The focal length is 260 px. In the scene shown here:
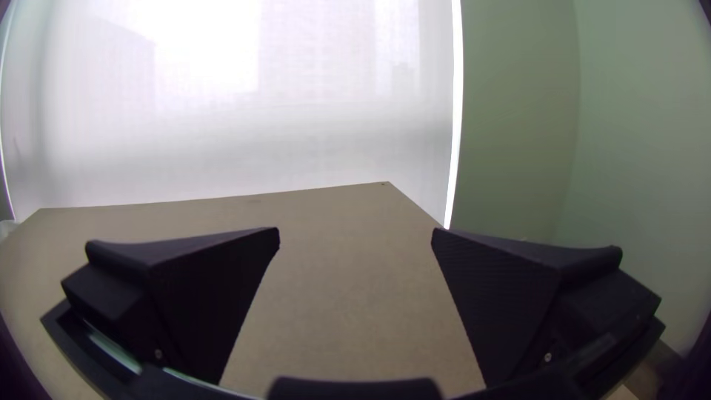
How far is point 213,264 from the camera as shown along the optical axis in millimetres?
61

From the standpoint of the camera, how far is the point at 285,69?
1.797 ft

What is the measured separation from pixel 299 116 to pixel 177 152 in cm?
32.4

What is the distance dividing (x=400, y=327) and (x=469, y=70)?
705 millimetres

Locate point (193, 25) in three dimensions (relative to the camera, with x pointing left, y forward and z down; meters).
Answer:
(0.389, 0.444, -0.346)

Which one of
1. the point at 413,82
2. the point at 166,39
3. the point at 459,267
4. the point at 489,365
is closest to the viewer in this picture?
the point at 489,365

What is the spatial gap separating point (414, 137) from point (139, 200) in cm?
79.1

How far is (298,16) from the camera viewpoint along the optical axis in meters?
0.52

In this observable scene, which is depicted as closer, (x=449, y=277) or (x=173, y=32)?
(x=449, y=277)

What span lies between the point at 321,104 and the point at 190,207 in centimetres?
39.6

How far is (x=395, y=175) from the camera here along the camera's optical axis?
2.339 ft

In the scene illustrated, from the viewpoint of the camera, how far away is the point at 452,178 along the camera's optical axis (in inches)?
31.33

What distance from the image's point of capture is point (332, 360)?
0.18m

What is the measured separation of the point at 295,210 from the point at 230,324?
0.43 meters

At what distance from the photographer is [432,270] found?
29.9cm

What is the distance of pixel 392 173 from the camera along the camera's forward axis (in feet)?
2.33

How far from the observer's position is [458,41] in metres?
0.66

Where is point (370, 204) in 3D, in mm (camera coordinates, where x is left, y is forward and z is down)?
(-30, 517, 70)

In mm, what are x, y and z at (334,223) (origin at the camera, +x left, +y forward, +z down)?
(38, 435, 93)

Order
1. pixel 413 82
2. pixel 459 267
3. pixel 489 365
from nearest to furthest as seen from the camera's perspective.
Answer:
pixel 489 365 < pixel 459 267 < pixel 413 82

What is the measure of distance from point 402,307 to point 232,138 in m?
0.51

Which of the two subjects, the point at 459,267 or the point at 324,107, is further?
the point at 324,107
